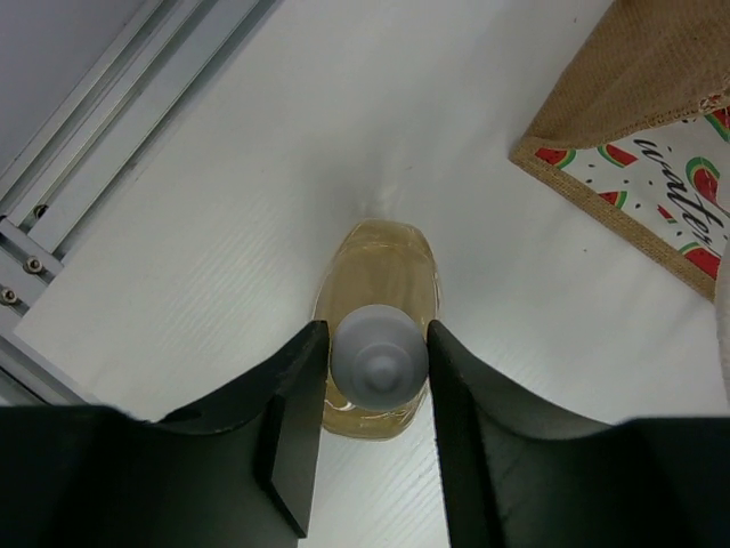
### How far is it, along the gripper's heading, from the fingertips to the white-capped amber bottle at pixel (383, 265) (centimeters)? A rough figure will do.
3 cm

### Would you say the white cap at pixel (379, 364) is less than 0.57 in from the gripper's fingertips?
no

